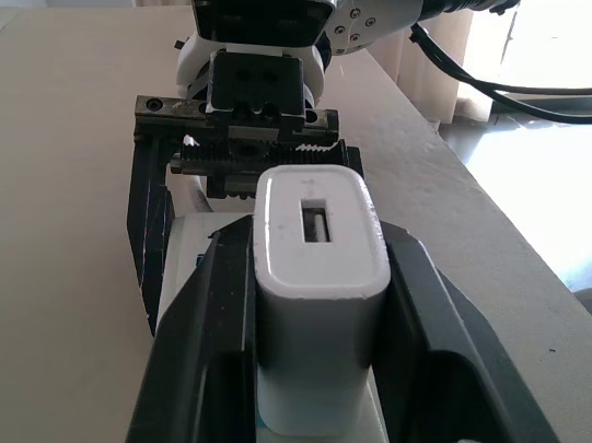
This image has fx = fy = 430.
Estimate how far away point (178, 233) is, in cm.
14.0
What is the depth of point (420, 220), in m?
0.21
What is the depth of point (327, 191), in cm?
8.8
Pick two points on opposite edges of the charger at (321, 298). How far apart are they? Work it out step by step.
Physical size ≈ 5.6 cm
Edges: (321, 165), (321, 434)
Size in the image = 434 - 165 = 269 px
